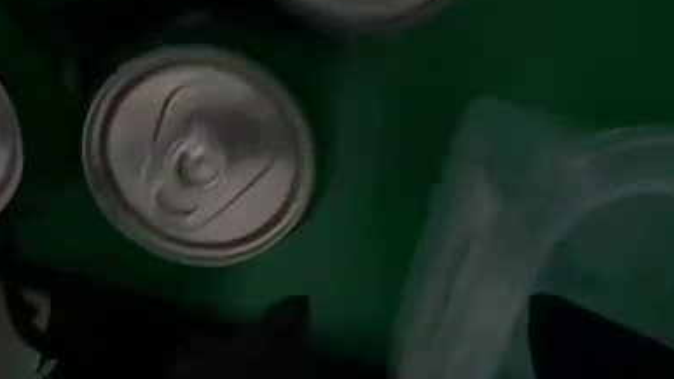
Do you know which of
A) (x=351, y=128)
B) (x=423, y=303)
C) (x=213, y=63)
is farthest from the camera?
(x=423, y=303)

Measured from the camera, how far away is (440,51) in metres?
0.25

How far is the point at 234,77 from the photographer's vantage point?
0.13 metres

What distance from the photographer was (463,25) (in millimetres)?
249

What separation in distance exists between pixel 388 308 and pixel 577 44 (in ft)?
0.52

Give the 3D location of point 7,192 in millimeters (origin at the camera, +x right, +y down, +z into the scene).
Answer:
(-81, 1, 142)

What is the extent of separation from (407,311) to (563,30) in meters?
0.16

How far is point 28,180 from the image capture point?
0.475 ft

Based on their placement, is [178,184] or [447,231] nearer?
[178,184]

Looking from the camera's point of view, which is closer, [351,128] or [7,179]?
[7,179]

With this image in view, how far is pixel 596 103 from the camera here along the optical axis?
26.4cm

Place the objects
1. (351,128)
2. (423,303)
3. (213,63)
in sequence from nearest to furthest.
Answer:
(213,63) < (351,128) < (423,303)

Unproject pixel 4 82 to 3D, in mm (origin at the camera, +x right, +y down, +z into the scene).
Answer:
(-76, -24, 134)

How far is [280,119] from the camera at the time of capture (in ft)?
0.45

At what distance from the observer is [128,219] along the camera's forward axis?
144 millimetres

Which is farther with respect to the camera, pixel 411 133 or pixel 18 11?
pixel 411 133

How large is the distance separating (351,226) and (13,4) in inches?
6.86

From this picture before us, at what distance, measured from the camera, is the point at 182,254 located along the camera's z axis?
148mm

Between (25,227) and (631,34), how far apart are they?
29.7 cm

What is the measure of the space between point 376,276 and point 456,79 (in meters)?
0.11

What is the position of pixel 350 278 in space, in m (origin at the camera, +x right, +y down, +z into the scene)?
(0.007, 0.047, 0.293)

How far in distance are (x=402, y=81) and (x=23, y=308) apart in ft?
0.68

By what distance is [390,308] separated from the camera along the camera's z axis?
0.986ft
